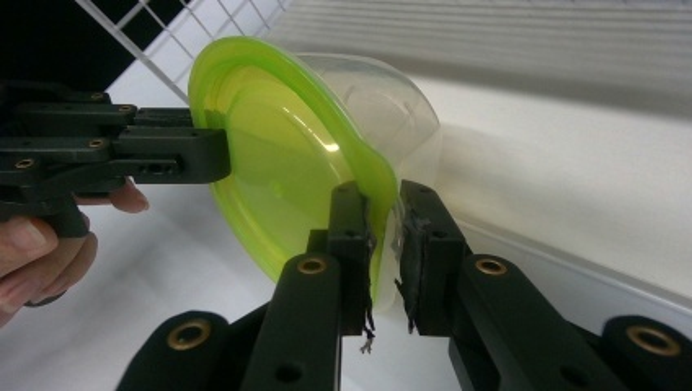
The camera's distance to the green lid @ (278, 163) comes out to 0.148 m.
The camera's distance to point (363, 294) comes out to 0.077 m.
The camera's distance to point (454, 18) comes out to 0.244 m.
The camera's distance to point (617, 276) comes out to 0.143 m.
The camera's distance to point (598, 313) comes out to 0.145 m.
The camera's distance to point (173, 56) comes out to 0.406 m.
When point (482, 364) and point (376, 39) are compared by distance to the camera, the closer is point (482, 364).
